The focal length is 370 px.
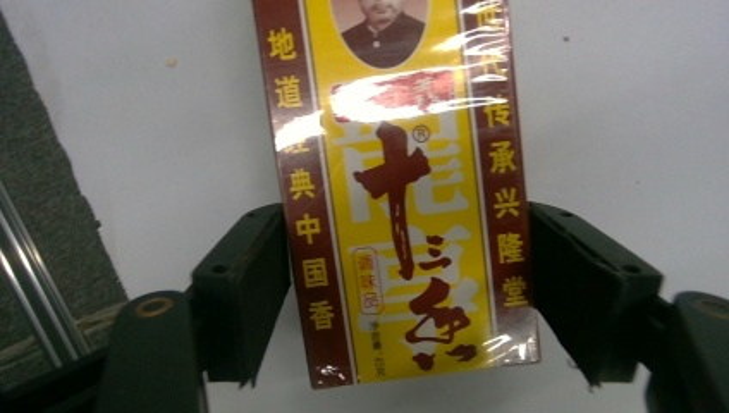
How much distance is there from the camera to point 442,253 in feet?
0.297

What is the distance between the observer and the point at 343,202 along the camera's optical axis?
0.080m

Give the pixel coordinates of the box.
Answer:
(404,172)

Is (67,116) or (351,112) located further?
(67,116)

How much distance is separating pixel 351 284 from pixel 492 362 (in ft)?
0.120

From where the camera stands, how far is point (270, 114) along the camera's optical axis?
3.10 inches

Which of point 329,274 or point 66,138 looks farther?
point 66,138

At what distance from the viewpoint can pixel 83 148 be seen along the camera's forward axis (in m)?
0.118

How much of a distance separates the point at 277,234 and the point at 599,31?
0.108 meters

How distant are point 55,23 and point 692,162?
19.8cm

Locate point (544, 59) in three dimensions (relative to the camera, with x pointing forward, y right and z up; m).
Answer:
(0.109, 0.053, 0.043)

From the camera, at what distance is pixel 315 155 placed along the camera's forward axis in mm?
80

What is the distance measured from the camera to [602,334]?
0.065m

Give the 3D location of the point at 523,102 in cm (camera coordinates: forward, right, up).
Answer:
(11.1, 4.7, 3.1)

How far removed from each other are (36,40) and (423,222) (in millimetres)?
131

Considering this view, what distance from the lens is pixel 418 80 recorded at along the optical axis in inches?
3.04

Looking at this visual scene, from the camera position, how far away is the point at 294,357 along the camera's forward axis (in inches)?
4.79
